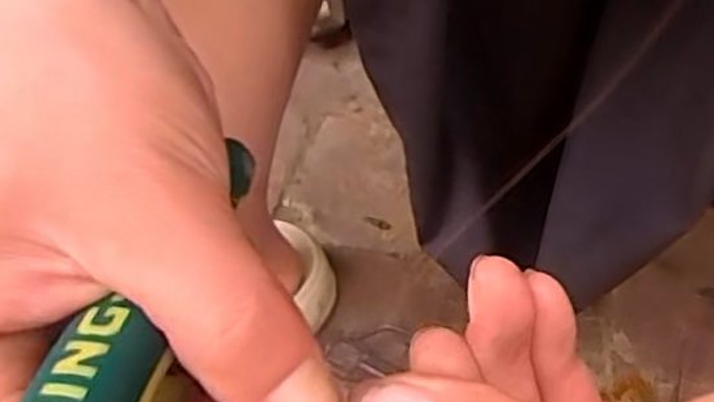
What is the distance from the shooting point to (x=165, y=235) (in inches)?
5.78

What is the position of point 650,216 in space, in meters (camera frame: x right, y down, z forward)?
(0.106, 0.006, 0.267)

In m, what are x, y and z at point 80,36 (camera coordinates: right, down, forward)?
(-0.051, -0.032, 0.165)

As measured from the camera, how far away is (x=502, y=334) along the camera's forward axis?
5.91 inches

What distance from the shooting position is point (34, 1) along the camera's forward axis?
172 millimetres

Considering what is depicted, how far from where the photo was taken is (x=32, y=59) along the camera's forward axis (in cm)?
16.4

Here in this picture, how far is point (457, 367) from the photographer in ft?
0.506

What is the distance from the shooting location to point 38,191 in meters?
0.154

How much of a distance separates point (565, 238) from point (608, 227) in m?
0.021

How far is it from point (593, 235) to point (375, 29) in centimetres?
11.0

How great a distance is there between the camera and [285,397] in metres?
0.148

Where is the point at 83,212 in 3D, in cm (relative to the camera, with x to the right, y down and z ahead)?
(-4.7, 0.2, 15.3)

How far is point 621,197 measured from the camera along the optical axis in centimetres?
27.7

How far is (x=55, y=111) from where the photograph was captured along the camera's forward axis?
0.159m

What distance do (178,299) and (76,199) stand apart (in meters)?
0.027
